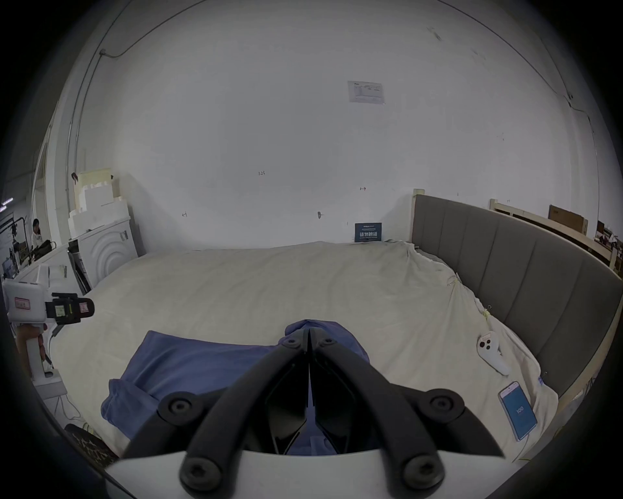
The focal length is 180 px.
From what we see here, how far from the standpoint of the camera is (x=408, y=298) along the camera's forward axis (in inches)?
20.91

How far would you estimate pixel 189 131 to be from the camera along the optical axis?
92.6 centimetres

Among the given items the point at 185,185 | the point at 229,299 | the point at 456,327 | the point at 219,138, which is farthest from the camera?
the point at 185,185

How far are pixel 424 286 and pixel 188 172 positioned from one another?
1.51 metres

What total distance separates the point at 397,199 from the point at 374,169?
0.788 ft

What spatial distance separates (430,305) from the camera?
47.8 centimetres

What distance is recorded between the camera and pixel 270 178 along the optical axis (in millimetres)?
1048

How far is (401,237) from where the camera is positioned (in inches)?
45.03

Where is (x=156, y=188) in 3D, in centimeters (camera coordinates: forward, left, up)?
(106.8, 123.6, 48.5)

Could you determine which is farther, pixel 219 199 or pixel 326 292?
pixel 219 199

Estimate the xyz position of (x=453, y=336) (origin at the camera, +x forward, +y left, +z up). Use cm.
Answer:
(35.2, -36.8, -22.3)

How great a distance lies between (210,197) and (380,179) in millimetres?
1108

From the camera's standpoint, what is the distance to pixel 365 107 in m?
0.87

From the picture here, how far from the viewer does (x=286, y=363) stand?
0.227 feet

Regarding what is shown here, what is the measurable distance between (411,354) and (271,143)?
118.4 cm

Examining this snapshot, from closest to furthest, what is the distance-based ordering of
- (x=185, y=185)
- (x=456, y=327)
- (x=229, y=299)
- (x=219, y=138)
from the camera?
(x=456, y=327) → (x=229, y=299) → (x=219, y=138) → (x=185, y=185)

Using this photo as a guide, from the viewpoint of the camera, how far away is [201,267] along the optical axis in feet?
2.80

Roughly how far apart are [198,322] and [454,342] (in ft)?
2.39

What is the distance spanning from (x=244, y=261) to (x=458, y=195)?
1.48 metres

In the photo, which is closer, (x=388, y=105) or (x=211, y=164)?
(x=388, y=105)

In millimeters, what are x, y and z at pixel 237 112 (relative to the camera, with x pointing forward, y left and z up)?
(894, 474, 870)

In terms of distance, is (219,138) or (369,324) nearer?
(369,324)

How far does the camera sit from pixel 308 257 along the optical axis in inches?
36.45
